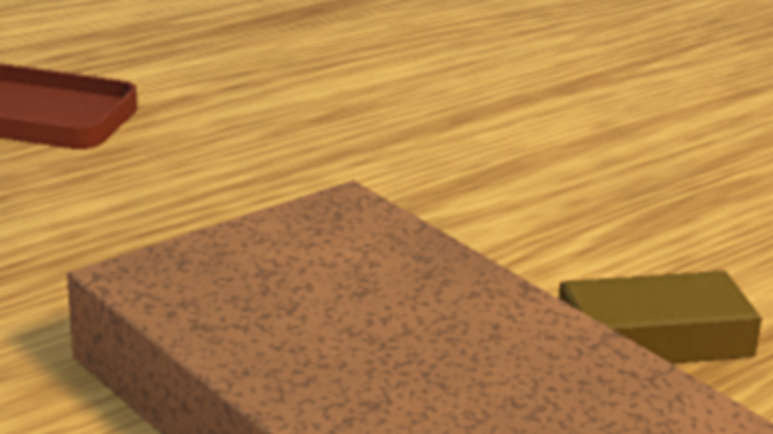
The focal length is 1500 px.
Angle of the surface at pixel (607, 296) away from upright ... 90 degrees
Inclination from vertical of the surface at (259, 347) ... 90 degrees
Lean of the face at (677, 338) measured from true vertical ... 0 degrees
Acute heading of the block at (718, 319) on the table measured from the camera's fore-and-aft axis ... 79 degrees
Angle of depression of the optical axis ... 27 degrees
